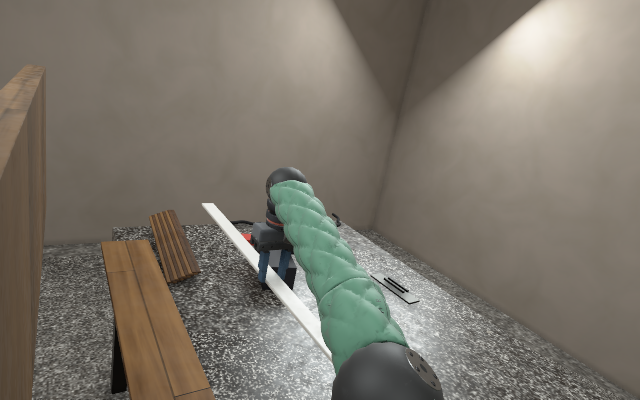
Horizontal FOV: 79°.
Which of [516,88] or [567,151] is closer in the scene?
[567,151]

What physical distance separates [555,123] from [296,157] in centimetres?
210.7

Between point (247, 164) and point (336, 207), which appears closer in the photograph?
point (247, 164)

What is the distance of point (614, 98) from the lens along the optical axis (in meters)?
2.55

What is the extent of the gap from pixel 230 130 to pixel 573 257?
2.75 metres

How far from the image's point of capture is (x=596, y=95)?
103.71 inches

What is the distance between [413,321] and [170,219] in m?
1.07

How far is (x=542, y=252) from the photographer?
2925 mm

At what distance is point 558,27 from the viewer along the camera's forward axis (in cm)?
283.6

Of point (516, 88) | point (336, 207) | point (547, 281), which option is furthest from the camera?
point (336, 207)

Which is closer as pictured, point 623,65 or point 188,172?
point 623,65

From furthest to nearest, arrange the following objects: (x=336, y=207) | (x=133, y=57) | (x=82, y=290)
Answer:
(x=336, y=207) > (x=133, y=57) > (x=82, y=290)

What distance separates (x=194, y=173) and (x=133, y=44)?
1.03m

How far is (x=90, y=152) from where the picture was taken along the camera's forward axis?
2.77 meters

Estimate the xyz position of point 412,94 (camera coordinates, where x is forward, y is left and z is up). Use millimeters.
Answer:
(4008, -947, 1080)

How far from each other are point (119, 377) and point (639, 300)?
2.96 m

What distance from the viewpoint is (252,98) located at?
10.671ft

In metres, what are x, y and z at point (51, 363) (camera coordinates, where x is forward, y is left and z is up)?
(1.832, 1.256, -0.765)

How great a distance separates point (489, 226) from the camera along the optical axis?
328.6 cm

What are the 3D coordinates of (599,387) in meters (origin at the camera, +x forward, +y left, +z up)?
(2.472, -1.764, -1.183)

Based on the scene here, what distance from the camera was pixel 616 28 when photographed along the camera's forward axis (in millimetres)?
2541

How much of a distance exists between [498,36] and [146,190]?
3101 mm

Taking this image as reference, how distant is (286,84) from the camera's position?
3.37m
